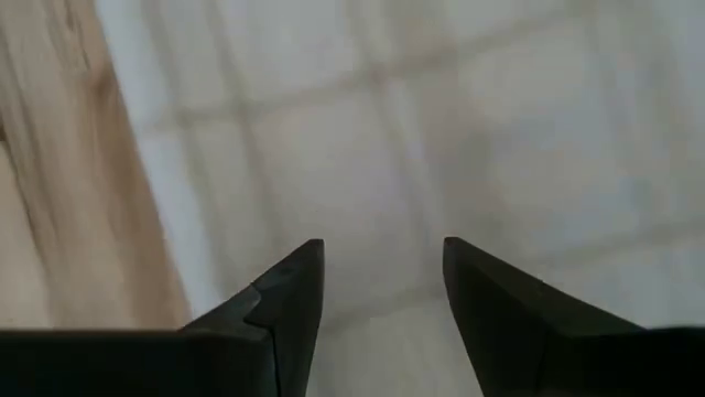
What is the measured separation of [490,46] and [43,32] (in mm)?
178

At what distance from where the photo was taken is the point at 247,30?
0.447 feet

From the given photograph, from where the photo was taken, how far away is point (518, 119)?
0.13 m

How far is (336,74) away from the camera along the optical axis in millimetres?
133

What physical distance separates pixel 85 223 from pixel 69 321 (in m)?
0.04

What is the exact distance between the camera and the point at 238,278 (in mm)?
141

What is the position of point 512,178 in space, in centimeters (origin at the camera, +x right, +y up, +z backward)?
(5.8, 0.8, -12.7)

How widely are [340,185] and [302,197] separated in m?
0.01

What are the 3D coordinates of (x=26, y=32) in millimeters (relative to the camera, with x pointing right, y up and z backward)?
(-134, 69, -148)

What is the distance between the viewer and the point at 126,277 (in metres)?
0.15

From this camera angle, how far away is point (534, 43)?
12.4cm

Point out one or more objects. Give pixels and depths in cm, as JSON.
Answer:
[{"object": "towel", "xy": [463, 121], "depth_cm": 12.8}]

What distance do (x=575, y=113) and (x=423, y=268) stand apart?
76 mm

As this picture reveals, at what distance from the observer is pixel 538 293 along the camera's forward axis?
0.233 feet

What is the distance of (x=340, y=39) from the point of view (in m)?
0.13
